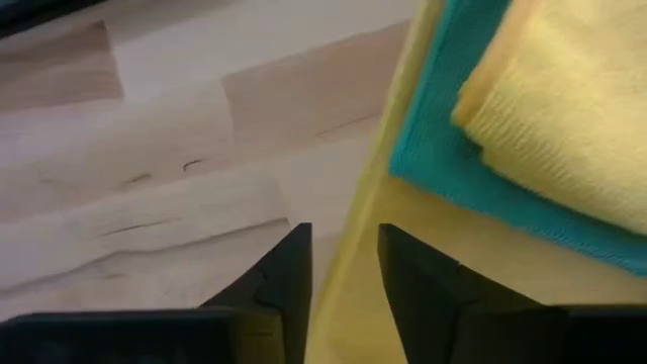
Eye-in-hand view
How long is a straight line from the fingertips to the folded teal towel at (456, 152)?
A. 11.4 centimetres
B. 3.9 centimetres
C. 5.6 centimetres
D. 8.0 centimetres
C
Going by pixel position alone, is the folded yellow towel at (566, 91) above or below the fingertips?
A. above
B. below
A
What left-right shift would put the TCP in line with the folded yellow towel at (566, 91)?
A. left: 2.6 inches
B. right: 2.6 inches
B
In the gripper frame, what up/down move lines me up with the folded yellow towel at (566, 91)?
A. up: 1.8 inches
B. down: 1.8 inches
A
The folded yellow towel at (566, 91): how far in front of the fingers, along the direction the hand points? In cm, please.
1.0 centimetres
